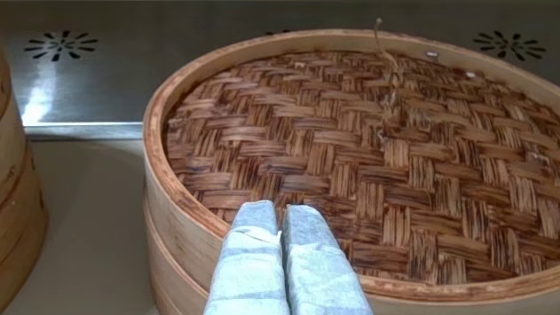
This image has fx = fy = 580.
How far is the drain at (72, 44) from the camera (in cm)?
58.8
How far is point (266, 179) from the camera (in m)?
0.297
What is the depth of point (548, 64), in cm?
61.0
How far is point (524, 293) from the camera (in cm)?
23.7
